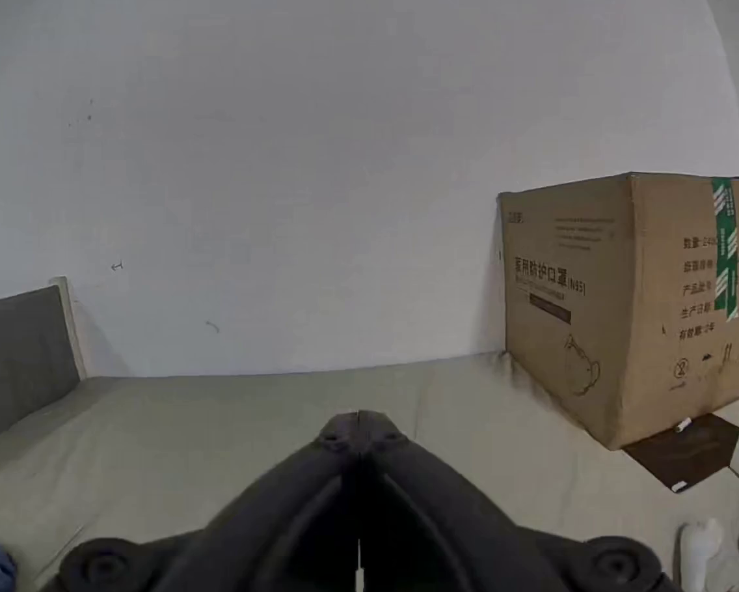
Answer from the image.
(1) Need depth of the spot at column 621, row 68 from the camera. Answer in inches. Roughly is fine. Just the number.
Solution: 39
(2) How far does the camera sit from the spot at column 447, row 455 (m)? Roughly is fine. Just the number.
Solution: 0.65
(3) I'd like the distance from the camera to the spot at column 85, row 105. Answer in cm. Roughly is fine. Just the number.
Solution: 93
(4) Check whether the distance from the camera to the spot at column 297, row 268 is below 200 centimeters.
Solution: Yes.
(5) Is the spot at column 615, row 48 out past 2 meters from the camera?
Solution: No.
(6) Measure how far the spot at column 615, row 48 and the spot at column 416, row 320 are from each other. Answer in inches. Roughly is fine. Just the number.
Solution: 50
